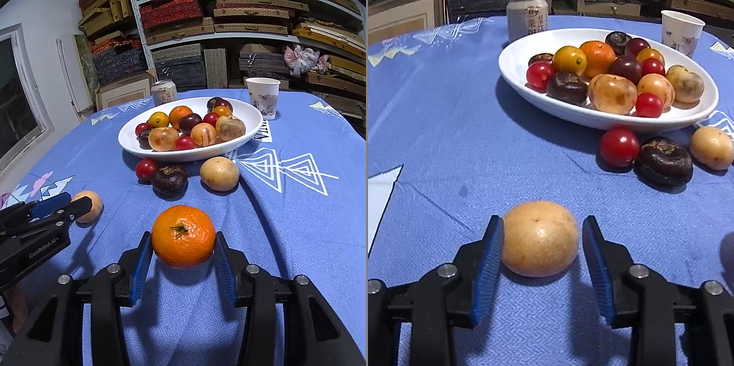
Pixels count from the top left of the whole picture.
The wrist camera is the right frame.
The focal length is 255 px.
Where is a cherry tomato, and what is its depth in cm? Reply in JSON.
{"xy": [619, 147], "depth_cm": 17.7}
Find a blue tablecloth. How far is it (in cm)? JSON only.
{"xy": [413, 120], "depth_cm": 24.6}
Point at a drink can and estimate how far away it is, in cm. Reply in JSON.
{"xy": [527, 16], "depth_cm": 33.0}
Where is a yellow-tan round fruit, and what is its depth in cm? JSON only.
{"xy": [539, 238], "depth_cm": 11.8}
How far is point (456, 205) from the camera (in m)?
0.17
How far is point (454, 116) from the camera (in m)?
0.25
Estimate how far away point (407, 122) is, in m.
0.24
